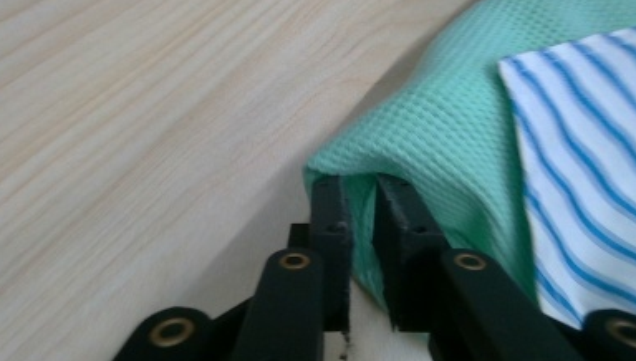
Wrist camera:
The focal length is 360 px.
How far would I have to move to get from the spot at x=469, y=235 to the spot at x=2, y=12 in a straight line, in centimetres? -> 18.5cm or so.
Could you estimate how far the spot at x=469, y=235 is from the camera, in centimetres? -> The spot at x=469, y=235 sits about 9.7cm away.
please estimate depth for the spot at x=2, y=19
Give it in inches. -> Its depth is about 5.5in.
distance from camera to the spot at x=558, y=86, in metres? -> I'd estimate 0.104m.
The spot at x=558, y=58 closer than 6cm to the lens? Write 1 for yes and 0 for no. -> 0
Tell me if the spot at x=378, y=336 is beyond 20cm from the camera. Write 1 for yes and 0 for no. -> 0
